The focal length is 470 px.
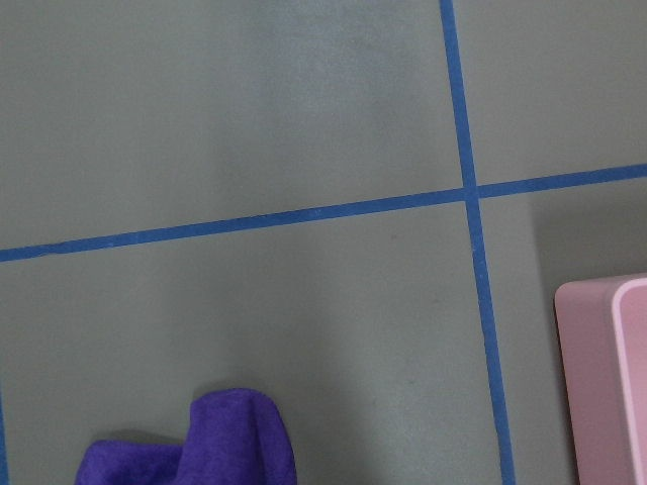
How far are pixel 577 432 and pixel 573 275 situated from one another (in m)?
0.113

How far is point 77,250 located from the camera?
0.379m

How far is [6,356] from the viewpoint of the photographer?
0.381 metres

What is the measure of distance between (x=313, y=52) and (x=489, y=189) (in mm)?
174

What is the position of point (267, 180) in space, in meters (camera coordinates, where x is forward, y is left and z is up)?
(0.369, 0.045, 0.048)

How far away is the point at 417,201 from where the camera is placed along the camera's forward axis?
1.179 feet

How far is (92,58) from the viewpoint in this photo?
0.382m

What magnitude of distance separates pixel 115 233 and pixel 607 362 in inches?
14.00

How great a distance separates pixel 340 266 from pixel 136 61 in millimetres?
234

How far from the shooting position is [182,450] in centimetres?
36.0

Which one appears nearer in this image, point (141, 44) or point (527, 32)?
point (527, 32)

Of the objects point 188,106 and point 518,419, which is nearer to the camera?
point 518,419

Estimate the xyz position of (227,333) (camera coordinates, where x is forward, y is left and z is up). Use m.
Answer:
(0.368, 0.076, -0.073)

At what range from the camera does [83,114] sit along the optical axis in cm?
38.1

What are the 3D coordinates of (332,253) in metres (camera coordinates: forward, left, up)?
(0.363, -0.006, -0.009)

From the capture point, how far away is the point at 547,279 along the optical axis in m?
0.351

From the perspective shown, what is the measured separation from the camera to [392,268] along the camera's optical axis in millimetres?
360

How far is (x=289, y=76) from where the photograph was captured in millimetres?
369

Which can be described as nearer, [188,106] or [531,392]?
[531,392]

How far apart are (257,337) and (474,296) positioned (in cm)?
17.0

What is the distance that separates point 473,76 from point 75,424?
1.373ft
